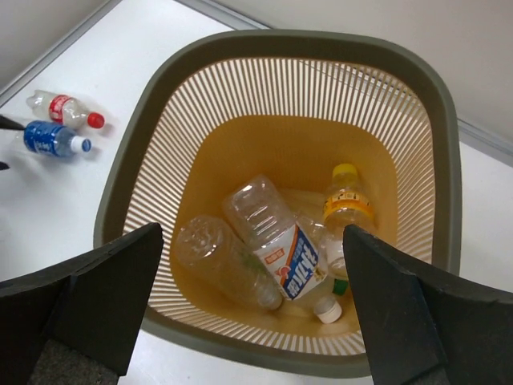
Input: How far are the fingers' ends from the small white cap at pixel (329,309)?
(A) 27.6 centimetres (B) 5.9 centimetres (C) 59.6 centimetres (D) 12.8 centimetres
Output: (A) 27.6 centimetres
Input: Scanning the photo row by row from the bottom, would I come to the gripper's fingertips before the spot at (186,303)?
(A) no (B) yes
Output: (A) no
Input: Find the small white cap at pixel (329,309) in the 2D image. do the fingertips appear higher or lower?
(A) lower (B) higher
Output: (B) higher
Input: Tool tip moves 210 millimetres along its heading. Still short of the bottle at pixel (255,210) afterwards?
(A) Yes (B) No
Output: (B) No
